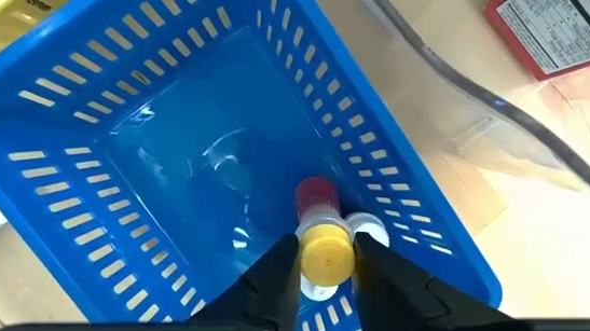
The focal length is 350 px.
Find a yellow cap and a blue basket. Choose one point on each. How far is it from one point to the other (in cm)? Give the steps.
Yellow cap: pixel (326, 253), depth: about 9.9 cm
Blue basket: pixel (151, 119), depth: about 15.7 cm
Offset in the image plane: about 8.9 cm
Depth offset = 15.7 - 9.9 = 5.8 cm
Straight-line distance = sqrt(offset in the image plane^2 + depth offset^2) = sqrt(8.9^2 + 5.8^2) = 10.6 cm
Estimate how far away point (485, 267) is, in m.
0.112
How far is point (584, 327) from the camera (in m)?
0.034
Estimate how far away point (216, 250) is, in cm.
16.4
